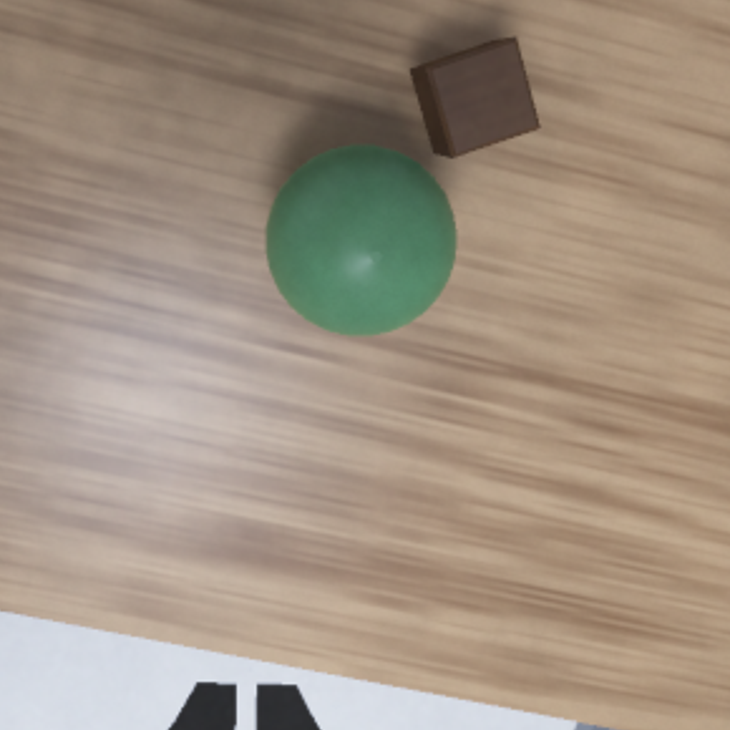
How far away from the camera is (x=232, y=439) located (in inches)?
14.15

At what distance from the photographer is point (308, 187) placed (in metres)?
0.295

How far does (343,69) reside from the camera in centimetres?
33.2

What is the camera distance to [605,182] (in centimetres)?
35.5

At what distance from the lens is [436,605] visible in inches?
15.30

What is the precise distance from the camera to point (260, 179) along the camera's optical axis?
0.337 meters

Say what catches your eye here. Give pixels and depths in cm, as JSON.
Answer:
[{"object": "block", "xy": [474, 96], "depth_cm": 31.2}, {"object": "ball", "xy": [361, 240], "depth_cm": 28.8}]

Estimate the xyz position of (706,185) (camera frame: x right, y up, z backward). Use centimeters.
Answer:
(11.7, 6.2, -36.1)

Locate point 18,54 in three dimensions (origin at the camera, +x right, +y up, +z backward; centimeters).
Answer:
(-11.1, 10.0, -31.4)

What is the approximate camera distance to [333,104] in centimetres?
33.4

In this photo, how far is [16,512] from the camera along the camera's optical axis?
1.163 feet
